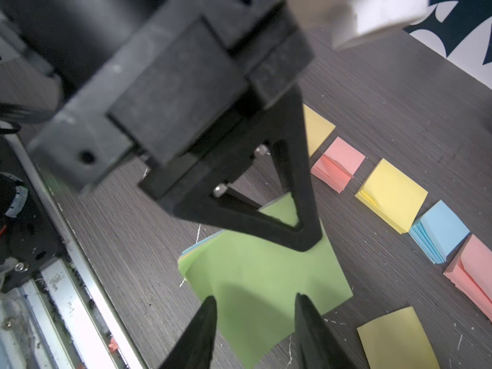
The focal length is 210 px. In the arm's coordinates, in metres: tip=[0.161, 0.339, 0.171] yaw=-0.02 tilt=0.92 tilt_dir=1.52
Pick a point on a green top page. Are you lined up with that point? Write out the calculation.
Green top page: pixel (263, 277)
Spot straight below the gripper: (259, 303)
Gap right in the picture ≈ 0.002 m
Gap up in the picture ≈ 0.012 m
Picture right, in the arm's axes = (cos(yaw), sin(yaw)) = (cos(-0.02), sin(-0.02)) = (1.000, -0.020)
Picture up, in the arm's axes = (-sin(yaw), cos(yaw)) = (0.020, 1.000)
Move = gap right × picture right + gap up × picture up = 0.002 × (1.000, -0.020) + 0.012 × (0.020, 1.000) = (0.002, 0.012) m
New position = tip + move = (0.161, 0.339) + (0.002, 0.012) = (0.163, 0.351) m
Distance to move = √(0.002² + 0.012²) = 0.012 m
Lined up (within 0.02 m)? 0.012 < 0.02, so yes
